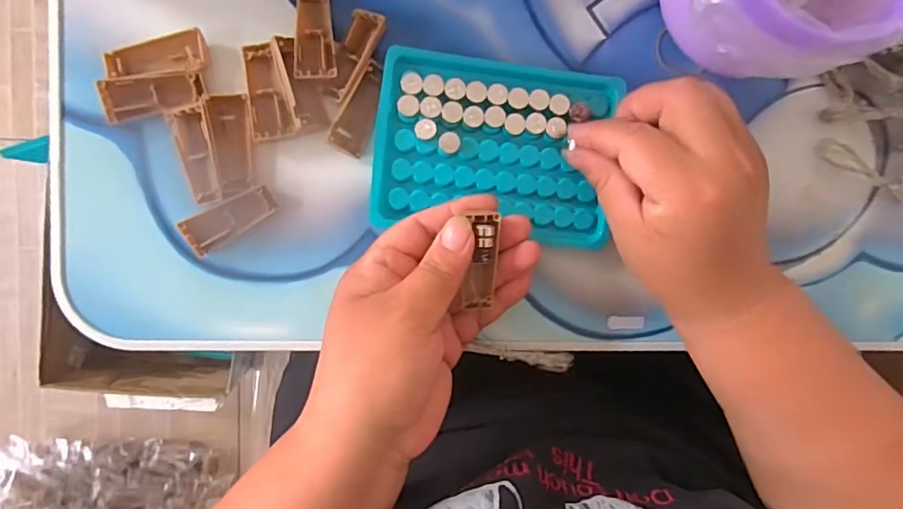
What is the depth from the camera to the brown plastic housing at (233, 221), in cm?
28.7
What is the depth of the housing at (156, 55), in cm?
27.9
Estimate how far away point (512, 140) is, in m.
0.288
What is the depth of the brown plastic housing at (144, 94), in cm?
28.0
